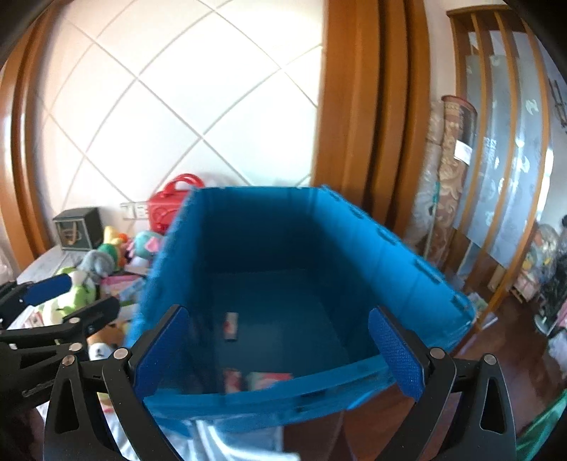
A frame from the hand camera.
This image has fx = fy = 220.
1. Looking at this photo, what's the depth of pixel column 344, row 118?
684 millimetres.
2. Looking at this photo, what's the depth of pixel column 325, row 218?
613 millimetres.
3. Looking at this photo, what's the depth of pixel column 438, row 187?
832 millimetres.
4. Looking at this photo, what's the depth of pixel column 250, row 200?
627 millimetres.
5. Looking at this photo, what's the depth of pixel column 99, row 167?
678 millimetres.
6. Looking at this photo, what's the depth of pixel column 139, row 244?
578 millimetres.
